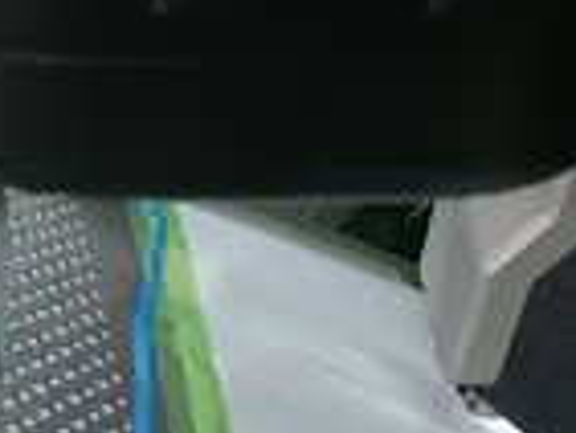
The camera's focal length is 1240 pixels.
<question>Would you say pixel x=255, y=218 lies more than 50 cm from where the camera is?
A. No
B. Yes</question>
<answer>B</answer>
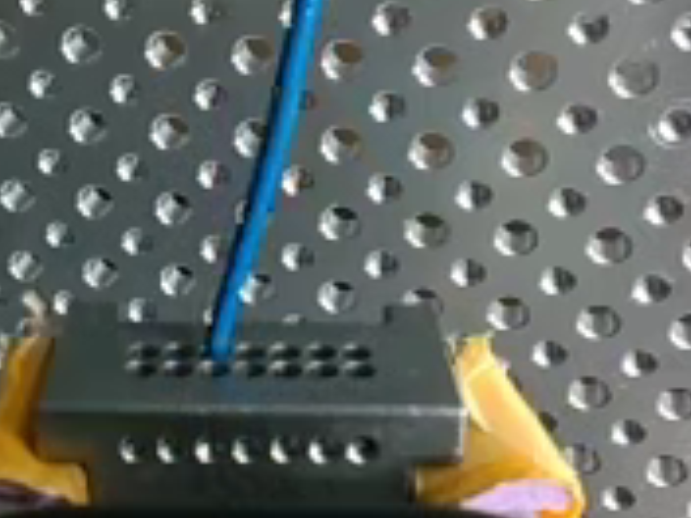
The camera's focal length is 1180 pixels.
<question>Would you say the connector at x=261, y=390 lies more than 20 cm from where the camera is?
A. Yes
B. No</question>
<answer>B</answer>
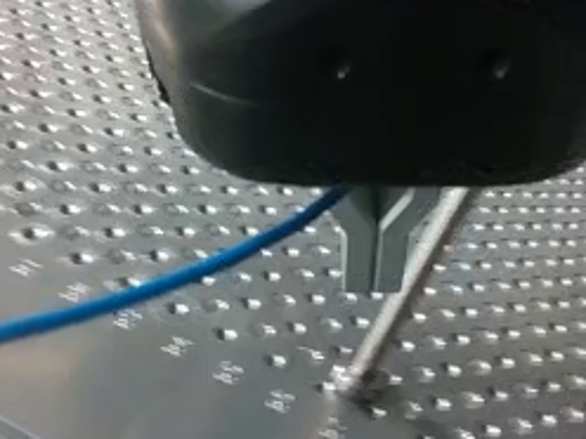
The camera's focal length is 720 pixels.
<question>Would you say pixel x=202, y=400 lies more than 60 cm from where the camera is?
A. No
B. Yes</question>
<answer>A</answer>
